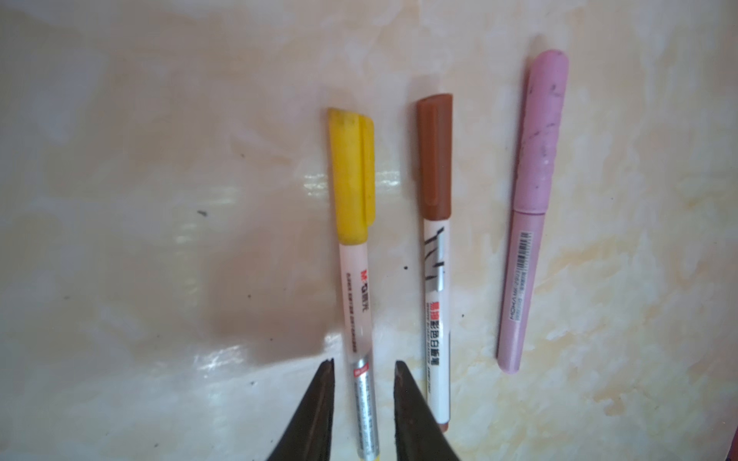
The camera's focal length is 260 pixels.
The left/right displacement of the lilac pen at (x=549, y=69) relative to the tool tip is 72mm to the right.
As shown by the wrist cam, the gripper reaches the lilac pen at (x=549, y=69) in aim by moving up.
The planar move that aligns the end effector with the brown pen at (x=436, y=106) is 26mm to the right and 82mm up.
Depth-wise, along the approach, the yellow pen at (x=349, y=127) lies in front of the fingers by 22mm.
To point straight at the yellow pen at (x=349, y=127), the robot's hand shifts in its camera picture up.
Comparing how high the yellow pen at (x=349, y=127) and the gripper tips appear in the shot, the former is higher.
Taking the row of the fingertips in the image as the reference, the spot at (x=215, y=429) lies below it.
